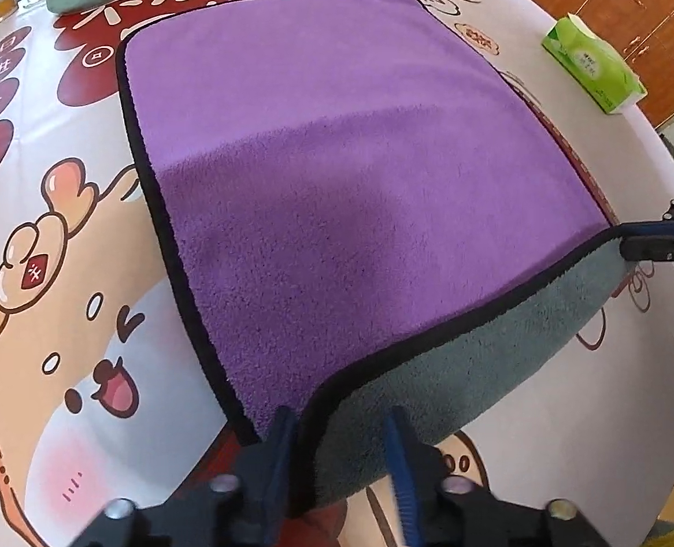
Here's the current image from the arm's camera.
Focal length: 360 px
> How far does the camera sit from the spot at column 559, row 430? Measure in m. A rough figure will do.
0.15 m.
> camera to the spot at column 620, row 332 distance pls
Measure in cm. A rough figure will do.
19 cm.
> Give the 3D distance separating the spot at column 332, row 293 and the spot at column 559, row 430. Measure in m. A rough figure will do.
0.14 m.
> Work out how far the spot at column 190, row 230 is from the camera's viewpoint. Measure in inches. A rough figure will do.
6 in.
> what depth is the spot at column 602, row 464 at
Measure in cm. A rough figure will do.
15 cm.
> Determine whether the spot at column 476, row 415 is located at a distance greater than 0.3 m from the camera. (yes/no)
No.
